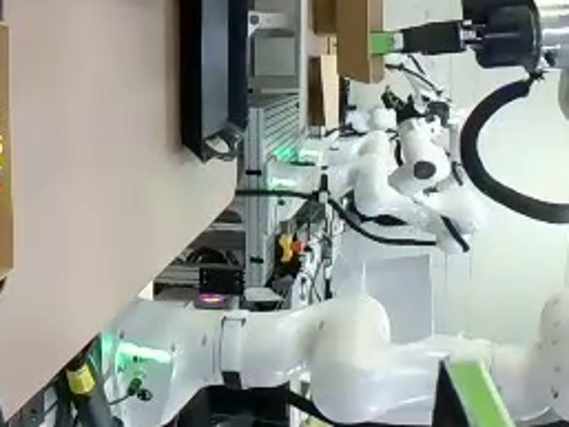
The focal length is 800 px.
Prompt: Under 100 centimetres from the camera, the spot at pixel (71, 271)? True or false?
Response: True.

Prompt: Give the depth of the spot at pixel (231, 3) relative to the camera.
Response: 107.4 centimetres.

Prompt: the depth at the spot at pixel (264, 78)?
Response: 283.8 centimetres.

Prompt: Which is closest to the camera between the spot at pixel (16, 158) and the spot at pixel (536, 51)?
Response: The spot at pixel (16, 158).

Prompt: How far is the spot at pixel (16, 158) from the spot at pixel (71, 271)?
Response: 13.5 centimetres.

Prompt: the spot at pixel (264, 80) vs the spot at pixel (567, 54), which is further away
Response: The spot at pixel (264, 80).

